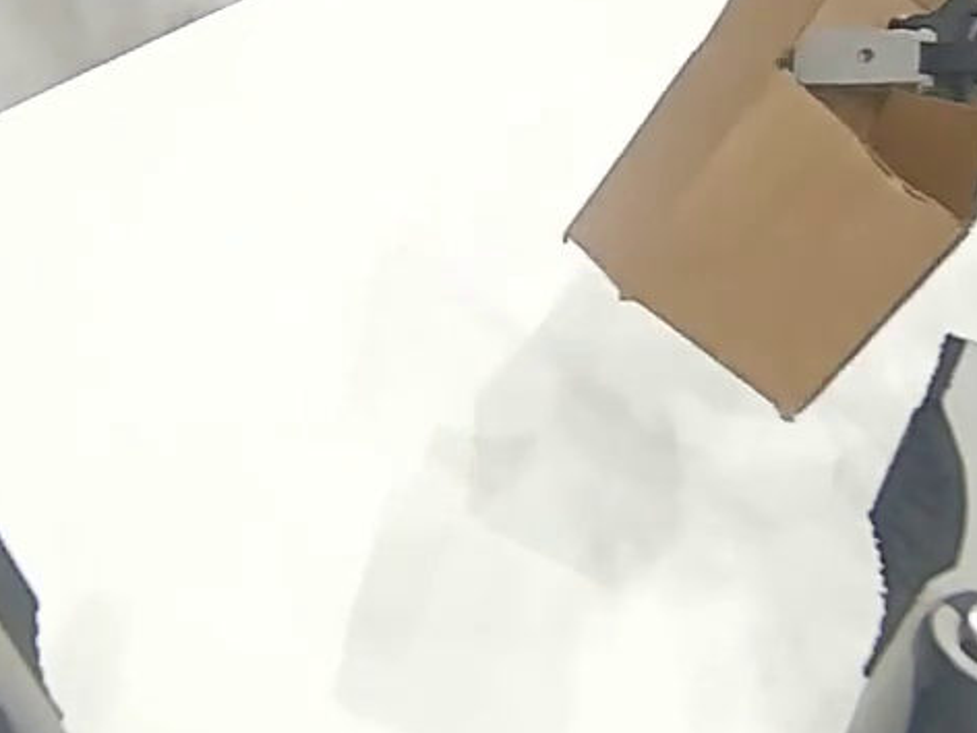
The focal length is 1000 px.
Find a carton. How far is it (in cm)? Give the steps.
Pixel: (779, 212)
Edges: (694, 51), (961, 241)
Size in pixels = √((961 - 694)² + (241 - 51)²) = 328 px
Physical size ≈ 10.4 cm
Distance = focal length · physical size / size in pixels = 1000 · 10.4 / 328 = 31.7 cm
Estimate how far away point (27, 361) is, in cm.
37.6
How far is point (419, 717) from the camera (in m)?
0.345
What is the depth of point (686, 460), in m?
0.477
